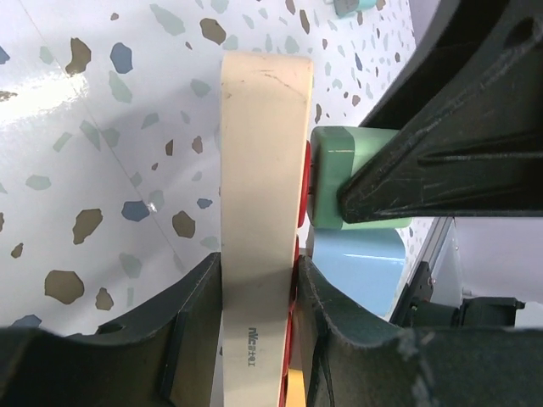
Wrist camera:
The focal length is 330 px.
camera to the spot at pixel <86, 195> distance pls It's about 0.162 m away.
camera to the spot at pixel <318, 394> distance pls It's about 0.079 m away.
camera to the spot at pixel <192, 364> distance pls It's about 0.086 m away.
camera to the spot at pixel <31, 259> distance pls It's about 0.146 m away.
camera to the spot at pixel <182, 78> distance pls It's about 0.202 m away.
